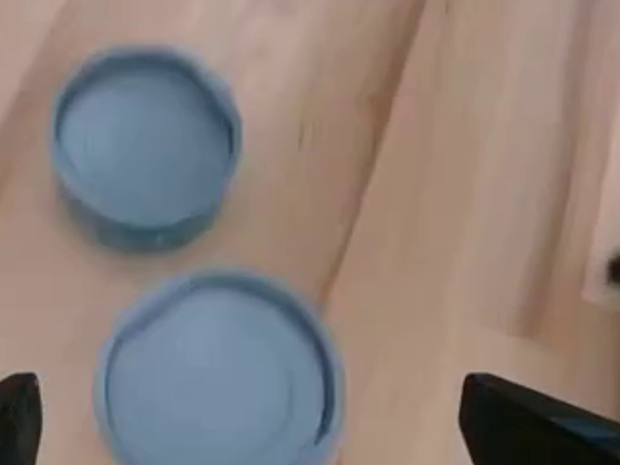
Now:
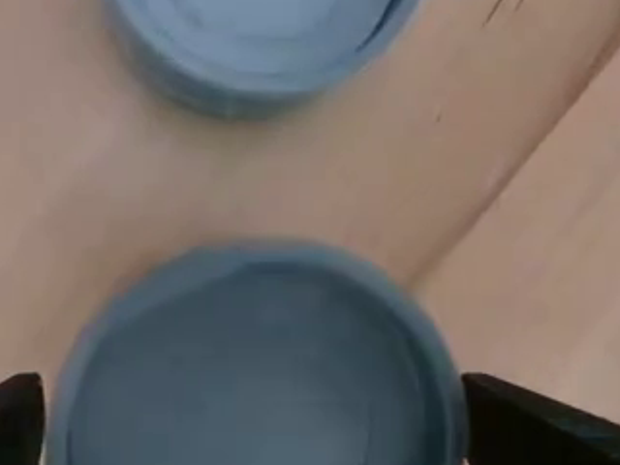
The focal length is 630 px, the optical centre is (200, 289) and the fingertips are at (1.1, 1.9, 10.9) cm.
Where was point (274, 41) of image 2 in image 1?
[172, 195]
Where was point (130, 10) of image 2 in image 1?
[85, 197]
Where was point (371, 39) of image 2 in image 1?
[224, 176]
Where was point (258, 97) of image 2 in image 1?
[173, 225]
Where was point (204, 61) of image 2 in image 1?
[137, 216]
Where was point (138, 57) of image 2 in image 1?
[98, 230]
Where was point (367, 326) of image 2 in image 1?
[263, 303]
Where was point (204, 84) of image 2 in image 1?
[140, 229]
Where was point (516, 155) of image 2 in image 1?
[348, 221]
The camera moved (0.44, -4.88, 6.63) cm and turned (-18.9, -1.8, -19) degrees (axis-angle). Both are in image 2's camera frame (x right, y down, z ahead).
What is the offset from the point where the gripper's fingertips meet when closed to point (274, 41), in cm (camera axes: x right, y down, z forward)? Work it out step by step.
Match in image 1: (172, 195)
Lens distortion: small
Without the rotation = (172, 195) rotated by (18.9, 1.8, 19) degrees = (262, -34)
Parallax in y = -34 - 41 = -75 px
Pixels from centre = -34 - 289 = -323 px
Depth = (focal length * move down - pixels from centre * move ahead) / parallax = (630 * (-4.88) - (-323) * 6.63) / (-75) = (-3074.4 - (-2141.49)) / (-75) = -932.91 / (-75) = 12.4 cm
Right of the camera = (x - centre x) * depth / focal length = (274 - 200) * 12.4 / 630 = 1.5 cm
Down from the camera = (y - centre y) * depth / focal length = (41 - 289) * 12.4 / 630 = -4.9 cm
From the fingertips = (right, down, depth) - fingertips = (1.5, -4.9, 12.4) - (1.1, 1.9, 10.9) = (0.4, -6.8, 1.5) cm
Between the fingers? no
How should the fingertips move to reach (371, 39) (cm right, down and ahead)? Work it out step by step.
Match in image 1: (224, 176)
Lens distortion: small
Without the rotation = (224, 176) rotated by (18.9, 1.8, 19) degrees = (325, -37)
Parallax in y = -37 - 39 = -76 px
Pixels from centre = -37 - 289 = -326 px
Depth = (focal length * move down - pixels from centre * move ahead) / parallax = (630 * (-4.88) - (-326) * 6.63) / (-76) = (-3074.4 - (-2161.38)) / (-76) = -913.02 / (-76) = 12.0 cm
Right of the camera = (x - centre x) * depth / focal length = (371 - 200) * 12.0 / 630 = 3.3 cm
Down from the camera = (y - centre y) * depth / focal length = (39 - 289) * 12.0 / 630 = -4.8 cm
From the fingertips = (right, down, depth) - fingertips = (3.3, -4.8, 12.0) - (1.1, 1.9, 10.9) = (2.2, -6.7, 1.1) cm
Between the fingers? no
